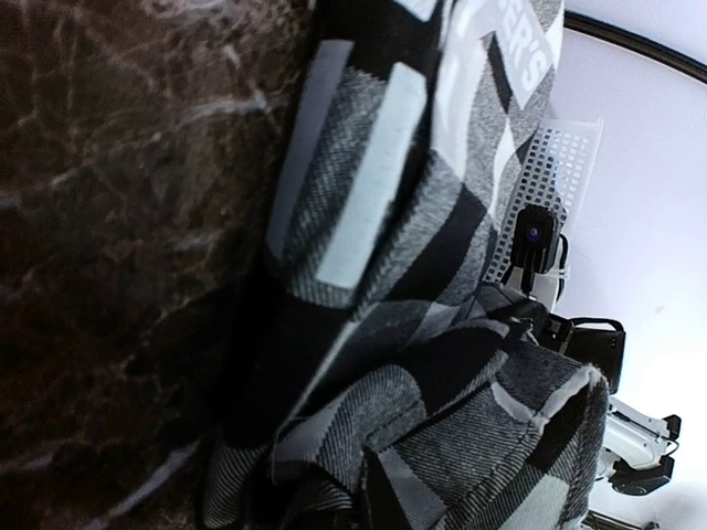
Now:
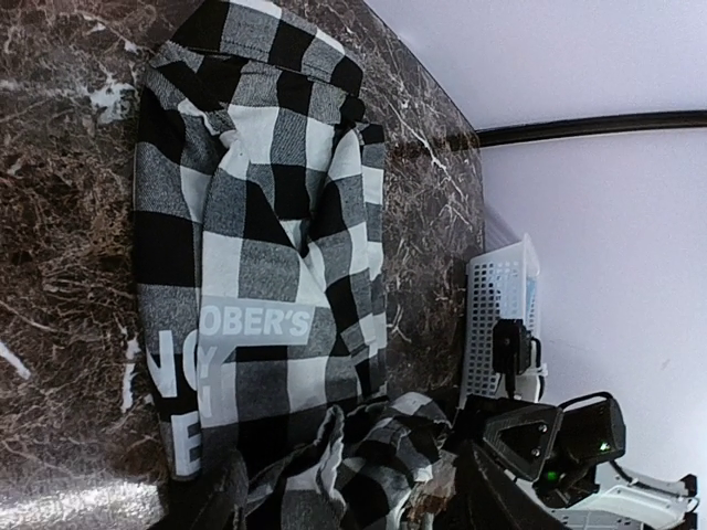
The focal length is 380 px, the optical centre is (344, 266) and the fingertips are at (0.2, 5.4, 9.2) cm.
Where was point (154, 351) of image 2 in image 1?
out of view
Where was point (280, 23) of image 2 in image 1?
out of view
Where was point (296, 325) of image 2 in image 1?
[530, 70]
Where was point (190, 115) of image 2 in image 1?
out of view
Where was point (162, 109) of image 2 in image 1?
out of view
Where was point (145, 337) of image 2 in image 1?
out of view
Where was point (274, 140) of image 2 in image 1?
out of view
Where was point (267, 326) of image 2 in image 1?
[515, 40]
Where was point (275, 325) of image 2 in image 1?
[519, 47]
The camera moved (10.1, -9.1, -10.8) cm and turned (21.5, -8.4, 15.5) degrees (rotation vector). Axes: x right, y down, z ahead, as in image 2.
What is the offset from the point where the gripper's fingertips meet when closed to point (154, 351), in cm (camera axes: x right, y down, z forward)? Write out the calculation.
Match in image 1: out of view, so can't triangulate
Depth by eye ≈ 16.7 cm
Right of the camera ≈ -9.3 cm
Down from the camera ≈ 4.2 cm
From the fingertips = (right, down, depth) - fingertips = (-9.3, 4.2, 16.7) - (0.2, 5.4, 9.2) = (-9.5, -1.2, 7.5) cm
Would the fingertips close on that exact spot? no
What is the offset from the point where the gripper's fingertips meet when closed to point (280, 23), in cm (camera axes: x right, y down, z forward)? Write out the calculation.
Match in image 1: out of view, so can't triangulate
Depth by eye ≈ 20.2 cm
Right of the camera ≈ -4.0 cm
Down from the camera ≈ -15.2 cm
From the fingertips = (right, down, depth) - fingertips = (-4.0, -15.2, 20.2) - (0.2, 5.4, 9.2) = (-4.2, -20.6, 11.0) cm
Would the fingertips close on that exact spot? no
